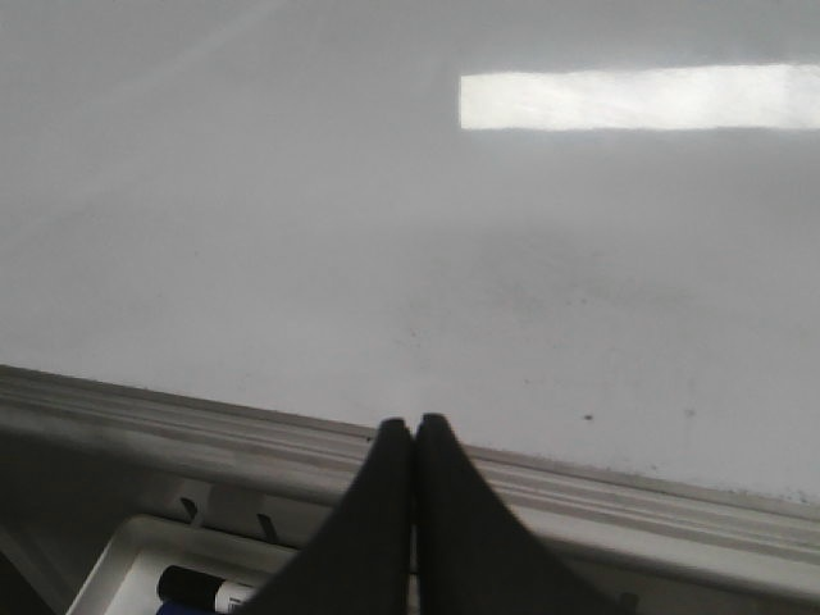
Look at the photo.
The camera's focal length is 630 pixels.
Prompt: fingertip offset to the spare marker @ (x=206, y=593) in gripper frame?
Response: 9.4 centimetres left, 15.8 centimetres down and 12.5 centimetres forward

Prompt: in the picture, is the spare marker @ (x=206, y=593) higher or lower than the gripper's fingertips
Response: lower

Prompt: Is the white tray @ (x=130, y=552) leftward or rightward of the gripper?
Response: left

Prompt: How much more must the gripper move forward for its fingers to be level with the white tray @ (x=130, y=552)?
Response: 14.6 centimetres

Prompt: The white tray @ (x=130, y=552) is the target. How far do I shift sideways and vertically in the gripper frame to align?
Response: 13.7 centimetres left and 15.4 centimetres down

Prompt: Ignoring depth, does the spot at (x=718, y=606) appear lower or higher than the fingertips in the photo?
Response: lower

